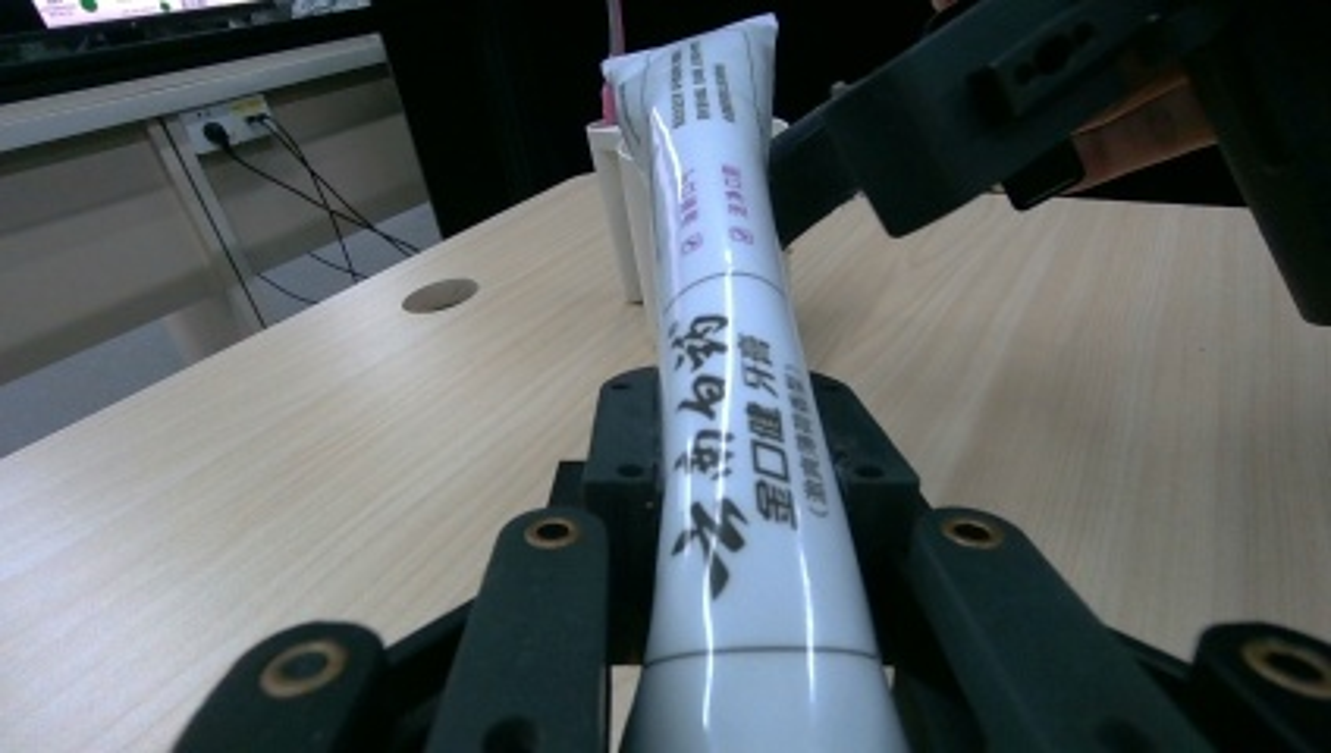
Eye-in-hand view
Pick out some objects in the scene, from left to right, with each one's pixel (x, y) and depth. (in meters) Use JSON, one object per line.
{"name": "white power strip", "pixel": [240, 117], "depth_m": 1.357}
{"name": "white cup", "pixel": [626, 196], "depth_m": 0.299}

